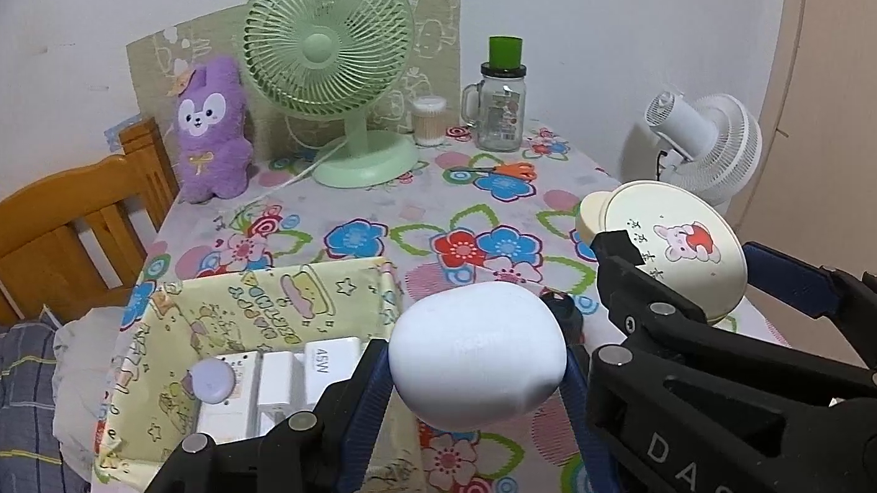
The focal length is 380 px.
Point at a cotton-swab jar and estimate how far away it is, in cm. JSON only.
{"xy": [427, 120], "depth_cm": 60.4}
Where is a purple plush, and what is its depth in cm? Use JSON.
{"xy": [212, 126], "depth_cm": 44.8}
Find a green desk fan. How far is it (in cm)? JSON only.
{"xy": [331, 64], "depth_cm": 37.0}
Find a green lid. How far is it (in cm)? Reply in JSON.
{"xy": [505, 53], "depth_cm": 52.0}
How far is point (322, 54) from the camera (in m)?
0.357
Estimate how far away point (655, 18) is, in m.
0.692
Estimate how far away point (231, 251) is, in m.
0.406
